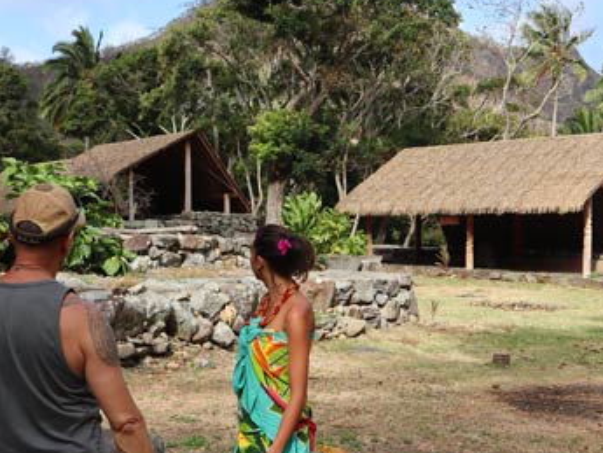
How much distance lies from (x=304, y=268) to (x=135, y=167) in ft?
84.5

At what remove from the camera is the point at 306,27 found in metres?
34.2

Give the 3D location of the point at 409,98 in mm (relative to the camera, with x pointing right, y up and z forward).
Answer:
(4432, 5199, 36918)

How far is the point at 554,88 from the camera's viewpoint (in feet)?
134

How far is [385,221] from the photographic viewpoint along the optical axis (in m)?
31.5

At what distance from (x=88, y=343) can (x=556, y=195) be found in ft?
73.4

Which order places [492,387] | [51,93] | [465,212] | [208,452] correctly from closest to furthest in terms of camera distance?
[208,452] → [492,387] → [465,212] → [51,93]

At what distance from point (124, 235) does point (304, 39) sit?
21.7 meters

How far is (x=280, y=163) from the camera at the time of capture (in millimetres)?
34775

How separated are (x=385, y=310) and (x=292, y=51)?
2378cm

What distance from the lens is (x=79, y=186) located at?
12.2 m

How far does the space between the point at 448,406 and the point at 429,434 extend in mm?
1063

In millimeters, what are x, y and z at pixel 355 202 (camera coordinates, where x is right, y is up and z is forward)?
(1655, 732, 27427)

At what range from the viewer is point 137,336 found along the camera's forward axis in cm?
936

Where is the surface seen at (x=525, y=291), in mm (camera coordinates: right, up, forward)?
(5306, -1547, 21152)

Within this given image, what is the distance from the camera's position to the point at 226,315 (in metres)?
10.5

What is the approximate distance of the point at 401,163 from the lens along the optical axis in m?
28.8

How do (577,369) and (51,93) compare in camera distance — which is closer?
(577,369)

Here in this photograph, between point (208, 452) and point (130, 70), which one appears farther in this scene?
point (130, 70)

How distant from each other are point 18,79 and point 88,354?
4127cm

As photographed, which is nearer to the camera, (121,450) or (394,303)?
(121,450)

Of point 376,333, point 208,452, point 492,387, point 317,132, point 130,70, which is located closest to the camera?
point 208,452

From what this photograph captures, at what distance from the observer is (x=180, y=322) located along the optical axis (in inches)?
391
